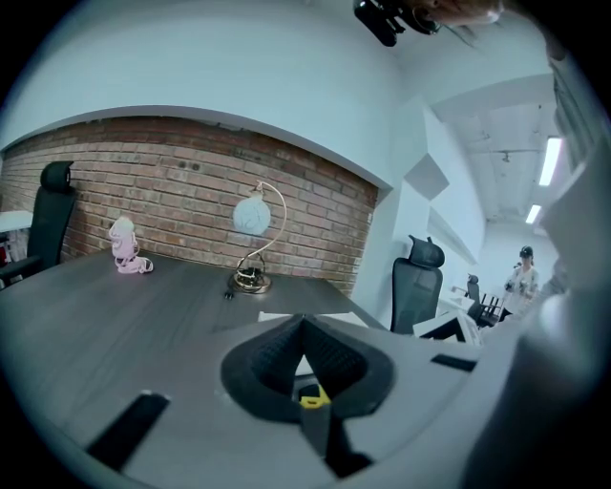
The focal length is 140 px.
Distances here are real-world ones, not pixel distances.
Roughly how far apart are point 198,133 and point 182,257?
60.6 cm

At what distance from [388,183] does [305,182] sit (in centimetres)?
50.1

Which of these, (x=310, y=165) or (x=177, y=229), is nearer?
(x=177, y=229)

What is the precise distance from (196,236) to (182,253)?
0.111 m

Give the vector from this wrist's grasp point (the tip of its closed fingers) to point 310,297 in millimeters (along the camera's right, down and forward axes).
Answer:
(15, 167, 465)

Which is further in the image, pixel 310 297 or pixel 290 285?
pixel 290 285

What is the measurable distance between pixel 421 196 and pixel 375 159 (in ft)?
1.475

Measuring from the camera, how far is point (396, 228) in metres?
0.762

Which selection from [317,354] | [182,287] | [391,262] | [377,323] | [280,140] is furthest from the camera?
[391,262]

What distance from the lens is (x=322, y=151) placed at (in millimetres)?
628

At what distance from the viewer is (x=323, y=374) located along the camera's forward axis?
0.248 feet

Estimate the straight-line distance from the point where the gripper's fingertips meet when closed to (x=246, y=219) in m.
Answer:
0.406

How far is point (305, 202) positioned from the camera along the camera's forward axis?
745 mm

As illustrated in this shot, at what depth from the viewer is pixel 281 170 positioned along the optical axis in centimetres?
67.3

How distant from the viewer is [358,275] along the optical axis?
3.115 feet

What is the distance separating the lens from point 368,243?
3.042ft

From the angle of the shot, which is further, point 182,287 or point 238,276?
point 238,276

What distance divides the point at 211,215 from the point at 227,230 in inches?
4.13

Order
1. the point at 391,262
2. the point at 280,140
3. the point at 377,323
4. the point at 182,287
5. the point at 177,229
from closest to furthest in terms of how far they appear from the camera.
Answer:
the point at 182,287 → the point at 377,323 → the point at 177,229 → the point at 280,140 → the point at 391,262

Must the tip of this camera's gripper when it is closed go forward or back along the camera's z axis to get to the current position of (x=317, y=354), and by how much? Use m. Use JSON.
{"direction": "back", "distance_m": 0.027}

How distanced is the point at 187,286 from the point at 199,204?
37.7 centimetres

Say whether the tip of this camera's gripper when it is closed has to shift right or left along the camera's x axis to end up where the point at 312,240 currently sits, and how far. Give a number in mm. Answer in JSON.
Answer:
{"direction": "right", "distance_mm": 34}

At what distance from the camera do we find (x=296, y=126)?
0.528 m

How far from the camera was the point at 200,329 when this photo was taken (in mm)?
256

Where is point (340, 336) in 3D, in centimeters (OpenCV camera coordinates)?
(2.0, 5.2, 7.2)

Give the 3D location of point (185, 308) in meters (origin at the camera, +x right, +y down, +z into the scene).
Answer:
(-0.313, 0.170, 0.295)

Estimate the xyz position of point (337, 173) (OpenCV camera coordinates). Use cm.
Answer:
(18.9, -41.6, 78.3)
